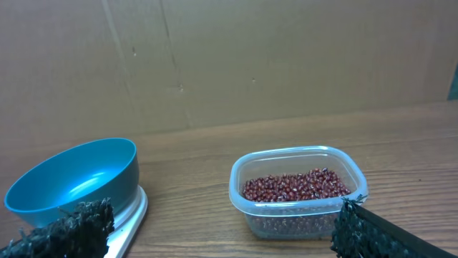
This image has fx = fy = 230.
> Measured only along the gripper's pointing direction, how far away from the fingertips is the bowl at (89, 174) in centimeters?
25.7
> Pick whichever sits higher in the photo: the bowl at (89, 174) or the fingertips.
the bowl at (89, 174)
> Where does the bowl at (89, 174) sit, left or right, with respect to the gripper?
left
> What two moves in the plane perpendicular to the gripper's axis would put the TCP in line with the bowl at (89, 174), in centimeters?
left 24.0 and down 16.9
